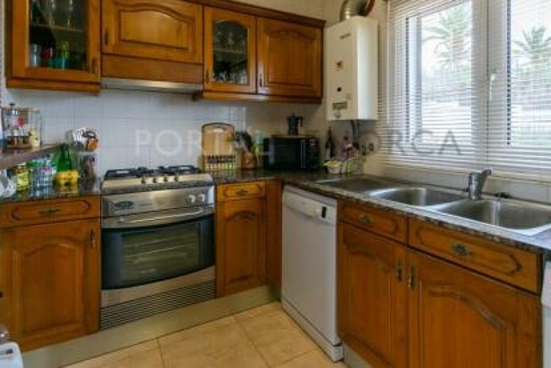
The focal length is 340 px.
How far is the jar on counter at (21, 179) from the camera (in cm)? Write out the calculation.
Opposite edges: (20, 164), (21, 192)
Physical size ≈ 14.2 cm
Apparent size = √((21 - 20)² + (192 - 164)²) = 28 px
Depth = focal length · physical size / apparent size = 340 · 14.2 / 28 = 172.4 cm
